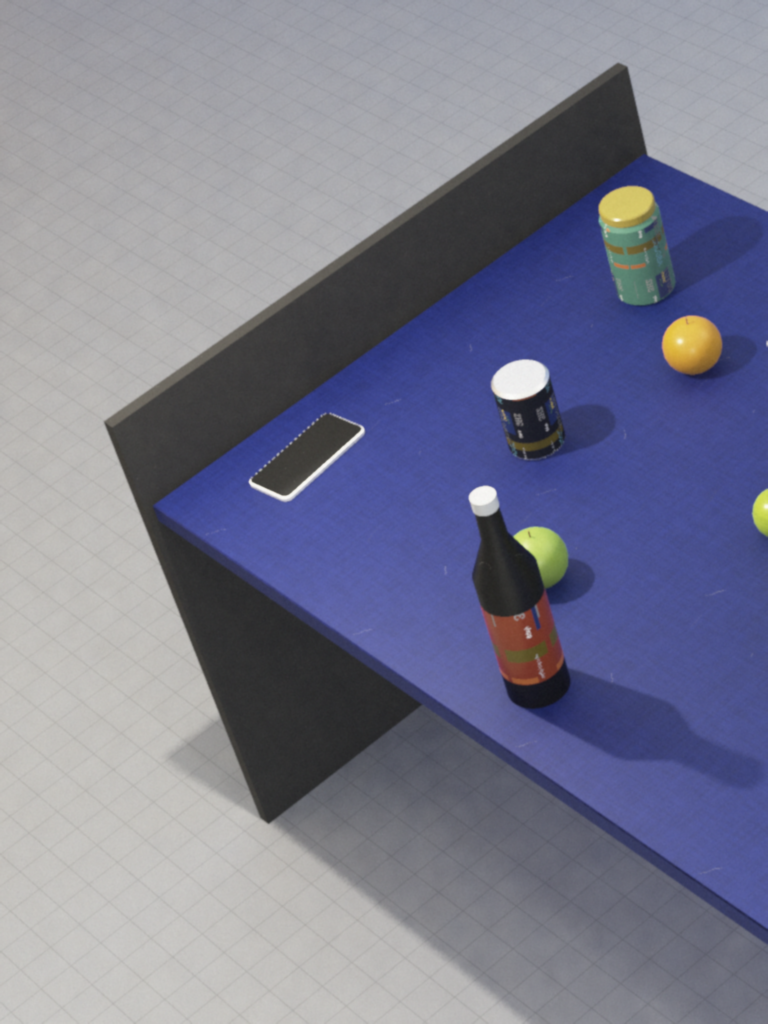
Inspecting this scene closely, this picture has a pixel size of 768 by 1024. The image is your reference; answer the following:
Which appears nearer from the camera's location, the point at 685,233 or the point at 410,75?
the point at 685,233

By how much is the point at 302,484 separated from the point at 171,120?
2.064 metres

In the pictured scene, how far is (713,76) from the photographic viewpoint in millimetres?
5524

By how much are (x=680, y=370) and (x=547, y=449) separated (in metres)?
0.204

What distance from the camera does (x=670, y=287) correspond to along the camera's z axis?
4.053m

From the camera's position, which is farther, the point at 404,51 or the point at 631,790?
the point at 404,51

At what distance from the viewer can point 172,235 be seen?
18.259ft

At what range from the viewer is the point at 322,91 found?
5.802m

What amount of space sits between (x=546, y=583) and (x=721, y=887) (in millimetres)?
526

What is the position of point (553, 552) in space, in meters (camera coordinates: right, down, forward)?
(0.202, 0.048, 3.654)

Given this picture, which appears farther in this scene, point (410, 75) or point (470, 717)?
point (410, 75)

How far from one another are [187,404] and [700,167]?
5.379 feet

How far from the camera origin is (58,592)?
4894mm

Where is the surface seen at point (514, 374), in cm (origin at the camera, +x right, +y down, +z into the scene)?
(16.4, -17.2, 383.8)

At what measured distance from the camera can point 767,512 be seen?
362.4cm

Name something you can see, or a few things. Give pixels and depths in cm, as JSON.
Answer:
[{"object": "phone", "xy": [306, 457], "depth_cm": 398.0}, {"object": "bottle", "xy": [516, 610], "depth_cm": 344.6}]

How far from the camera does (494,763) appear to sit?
172.30 inches

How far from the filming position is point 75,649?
478.1 cm
